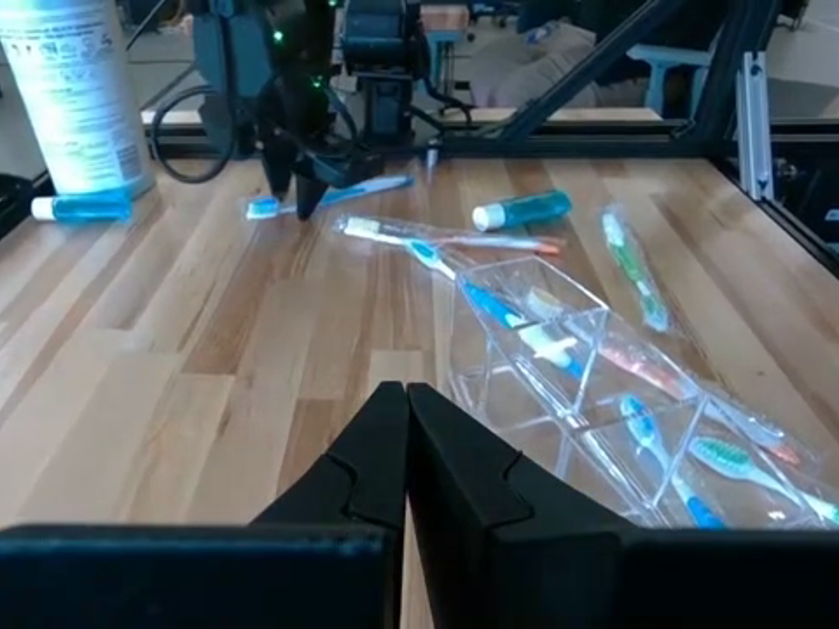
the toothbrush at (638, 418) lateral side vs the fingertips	Right
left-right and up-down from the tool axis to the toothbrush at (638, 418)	Right by 6.3 in and down by 4.4 in
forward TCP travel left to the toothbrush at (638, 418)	7.7 in
